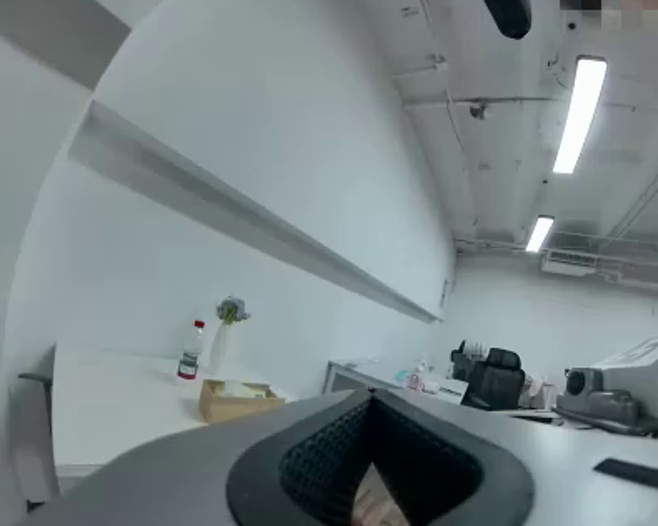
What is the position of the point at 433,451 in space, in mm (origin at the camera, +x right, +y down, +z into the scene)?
(31, 60, 63)

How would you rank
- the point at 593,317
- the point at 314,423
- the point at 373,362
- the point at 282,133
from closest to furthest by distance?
the point at 314,423
the point at 282,133
the point at 373,362
the point at 593,317

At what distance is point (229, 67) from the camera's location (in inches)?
31.60

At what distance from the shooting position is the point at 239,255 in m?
1.16

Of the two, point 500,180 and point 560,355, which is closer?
point 500,180

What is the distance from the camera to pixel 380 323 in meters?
2.47

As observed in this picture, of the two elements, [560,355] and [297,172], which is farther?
[560,355]

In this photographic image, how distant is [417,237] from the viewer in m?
2.65

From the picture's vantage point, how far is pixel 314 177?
126.4 cm

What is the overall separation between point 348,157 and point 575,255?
448.4cm

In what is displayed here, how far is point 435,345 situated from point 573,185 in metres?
3.69

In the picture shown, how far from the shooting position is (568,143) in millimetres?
1331

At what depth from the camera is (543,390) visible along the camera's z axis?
108.97 inches

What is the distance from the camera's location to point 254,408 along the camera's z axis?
657 millimetres

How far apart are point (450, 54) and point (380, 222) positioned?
146.8 cm

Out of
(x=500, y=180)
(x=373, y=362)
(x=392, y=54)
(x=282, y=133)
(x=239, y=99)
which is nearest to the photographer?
(x=239, y=99)

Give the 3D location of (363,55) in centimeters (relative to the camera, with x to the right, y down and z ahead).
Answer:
(19.2, -144.1, 145.1)

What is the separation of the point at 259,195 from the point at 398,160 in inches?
59.85

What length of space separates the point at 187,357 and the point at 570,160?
2.80 metres

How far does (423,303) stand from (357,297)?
1.59 meters

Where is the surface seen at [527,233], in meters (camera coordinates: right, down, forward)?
(3.447, -0.540, 3.575)

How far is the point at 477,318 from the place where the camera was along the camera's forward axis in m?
4.33

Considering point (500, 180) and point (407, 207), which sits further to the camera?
point (500, 180)
